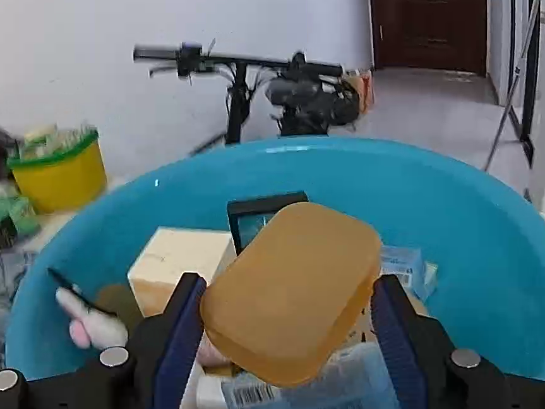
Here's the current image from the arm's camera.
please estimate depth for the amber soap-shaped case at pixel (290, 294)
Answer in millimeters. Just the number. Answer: 109
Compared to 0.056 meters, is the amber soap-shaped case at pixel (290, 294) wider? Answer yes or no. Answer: No
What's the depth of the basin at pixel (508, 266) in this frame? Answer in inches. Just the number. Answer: 8.5
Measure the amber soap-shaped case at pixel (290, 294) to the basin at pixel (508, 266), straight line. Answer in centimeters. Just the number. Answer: 17.8
